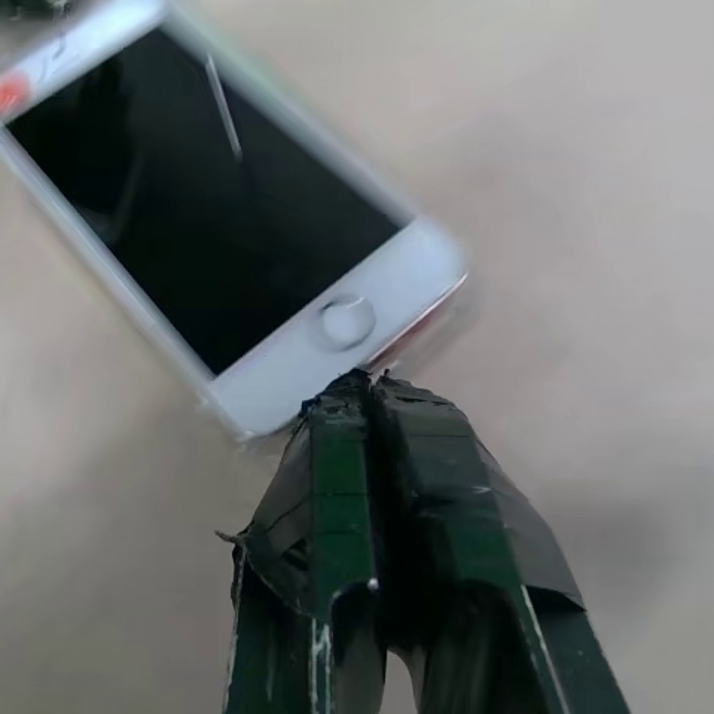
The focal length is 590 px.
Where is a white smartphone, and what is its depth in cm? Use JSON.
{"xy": [338, 281], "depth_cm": 11.8}
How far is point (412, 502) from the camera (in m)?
0.062
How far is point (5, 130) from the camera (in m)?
0.141
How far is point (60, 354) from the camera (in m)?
0.124
